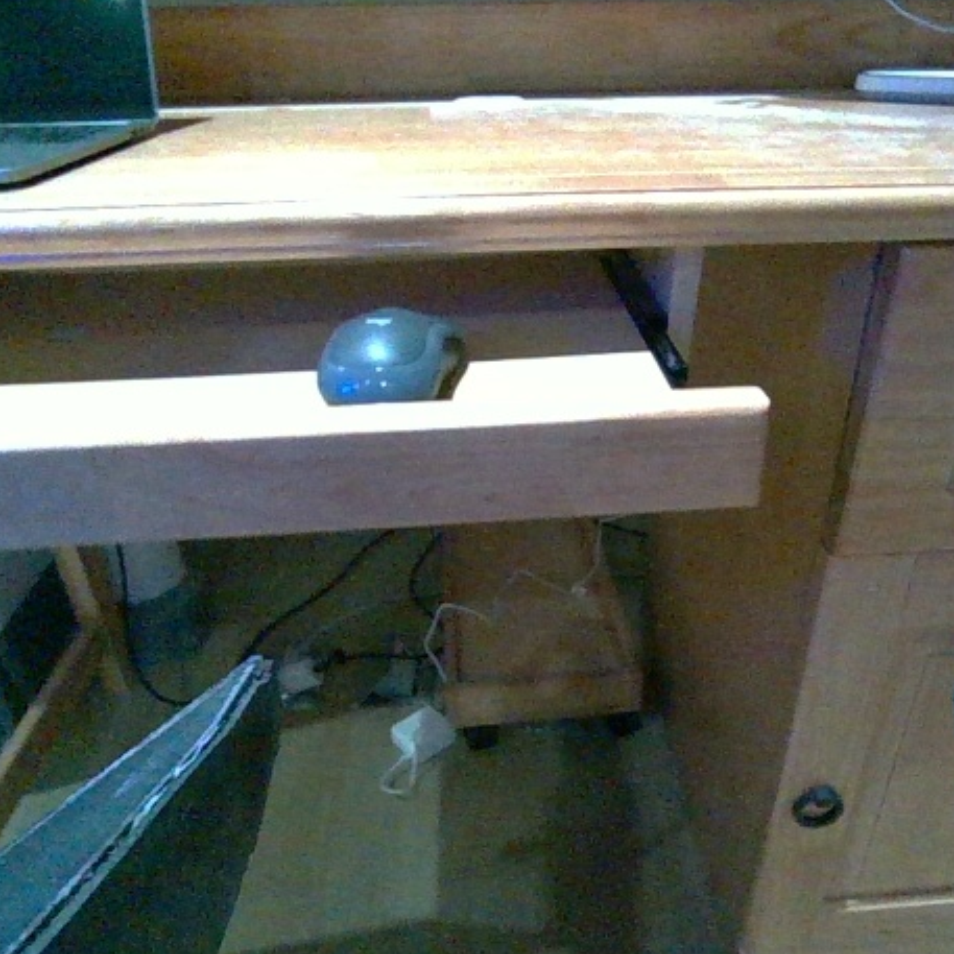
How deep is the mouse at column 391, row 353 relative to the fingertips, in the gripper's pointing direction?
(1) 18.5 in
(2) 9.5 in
2
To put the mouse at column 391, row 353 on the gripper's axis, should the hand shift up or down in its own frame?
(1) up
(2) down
2
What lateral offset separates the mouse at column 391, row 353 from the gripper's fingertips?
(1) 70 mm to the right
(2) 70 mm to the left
2
